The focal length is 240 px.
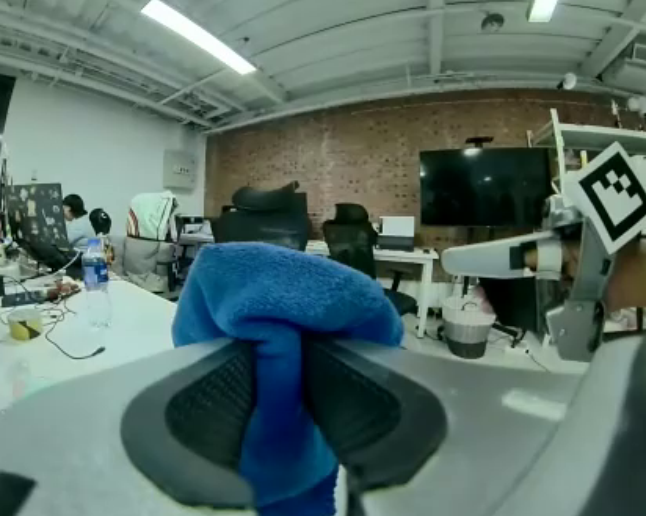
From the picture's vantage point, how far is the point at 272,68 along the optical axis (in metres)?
2.284

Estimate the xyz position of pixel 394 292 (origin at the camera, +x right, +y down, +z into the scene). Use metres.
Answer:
(0.576, 0.282, 1.957)

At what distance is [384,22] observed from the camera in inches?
59.01

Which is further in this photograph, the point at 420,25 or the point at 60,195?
the point at 420,25

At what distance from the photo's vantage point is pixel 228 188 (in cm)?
344.2

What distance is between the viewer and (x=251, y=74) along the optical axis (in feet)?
7.157

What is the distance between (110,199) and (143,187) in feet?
1.742

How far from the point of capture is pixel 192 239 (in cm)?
293.2

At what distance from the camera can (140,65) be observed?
5.031 feet

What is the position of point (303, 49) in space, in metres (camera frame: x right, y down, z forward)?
(-0.111, -2.238, 1.991)

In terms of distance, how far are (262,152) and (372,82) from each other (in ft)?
5.936

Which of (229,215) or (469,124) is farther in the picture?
(469,124)

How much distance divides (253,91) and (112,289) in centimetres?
325.2

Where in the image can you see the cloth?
(279,311)

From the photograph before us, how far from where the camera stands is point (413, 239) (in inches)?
92.05

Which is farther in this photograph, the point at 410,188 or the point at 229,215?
the point at 410,188

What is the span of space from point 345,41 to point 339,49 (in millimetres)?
144

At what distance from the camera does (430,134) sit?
8.124 ft
